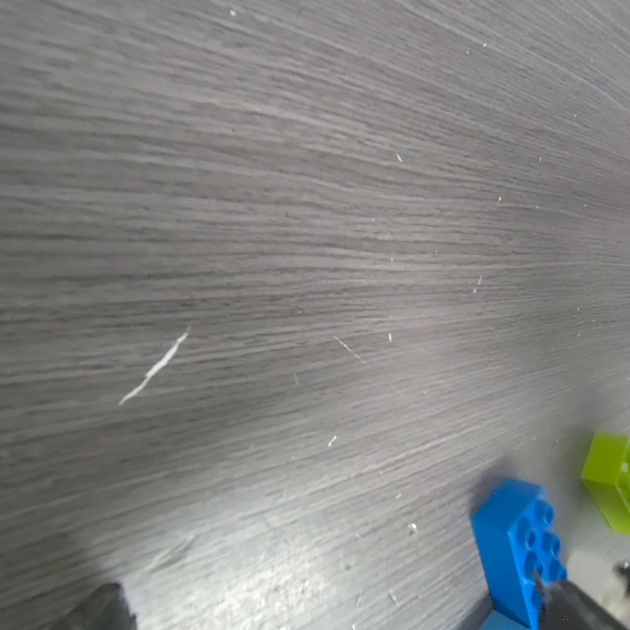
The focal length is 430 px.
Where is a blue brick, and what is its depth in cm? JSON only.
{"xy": [513, 522], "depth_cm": 17.5}
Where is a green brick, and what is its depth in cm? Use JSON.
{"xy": [623, 488], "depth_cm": 23.4}
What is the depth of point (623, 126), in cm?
27.8
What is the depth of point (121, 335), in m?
0.103
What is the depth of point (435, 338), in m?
0.170
